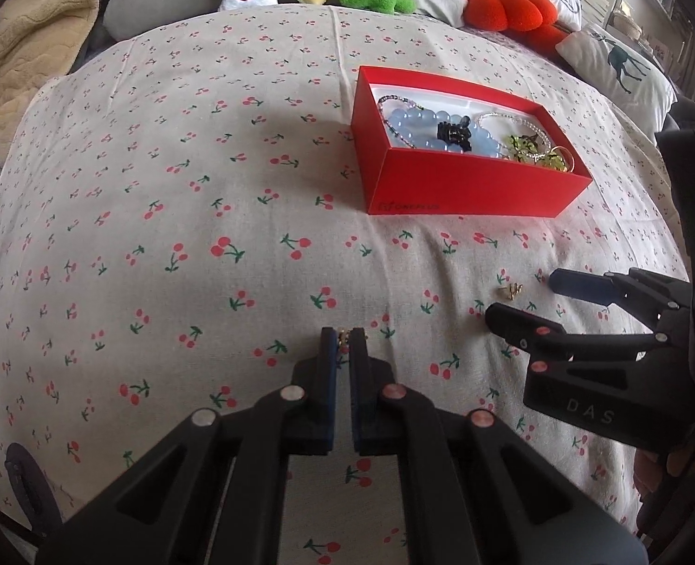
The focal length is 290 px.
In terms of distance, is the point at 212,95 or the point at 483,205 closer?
the point at 483,205

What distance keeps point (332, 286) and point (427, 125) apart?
122 millimetres

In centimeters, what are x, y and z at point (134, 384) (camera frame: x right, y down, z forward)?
(-10.4, 5.2, 10.5)

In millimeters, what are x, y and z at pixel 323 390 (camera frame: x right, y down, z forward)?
(-7, 31, 78)

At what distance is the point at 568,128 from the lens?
0.293m

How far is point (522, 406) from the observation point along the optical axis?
12.6cm

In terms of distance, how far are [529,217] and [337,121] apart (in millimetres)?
172

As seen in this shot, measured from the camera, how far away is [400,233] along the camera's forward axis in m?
0.166

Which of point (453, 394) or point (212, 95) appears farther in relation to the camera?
point (212, 95)

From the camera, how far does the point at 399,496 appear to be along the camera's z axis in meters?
0.100

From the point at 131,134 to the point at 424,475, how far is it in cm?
30.4

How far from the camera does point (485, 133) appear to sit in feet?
0.539

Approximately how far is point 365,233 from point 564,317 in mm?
151

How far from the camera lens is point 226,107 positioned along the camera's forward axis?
193 mm

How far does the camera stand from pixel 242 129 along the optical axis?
187mm

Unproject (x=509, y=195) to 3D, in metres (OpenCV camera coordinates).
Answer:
(0.111, -0.057, 0.165)

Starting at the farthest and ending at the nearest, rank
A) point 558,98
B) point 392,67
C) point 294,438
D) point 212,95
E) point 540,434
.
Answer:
1. point 558,98
2. point 392,67
3. point 212,95
4. point 540,434
5. point 294,438

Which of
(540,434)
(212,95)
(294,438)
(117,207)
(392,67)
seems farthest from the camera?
(392,67)

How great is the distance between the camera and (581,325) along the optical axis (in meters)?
0.153

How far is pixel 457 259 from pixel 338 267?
0.073 meters

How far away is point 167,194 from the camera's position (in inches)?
6.00

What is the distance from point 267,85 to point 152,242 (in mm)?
181

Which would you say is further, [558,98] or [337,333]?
[558,98]
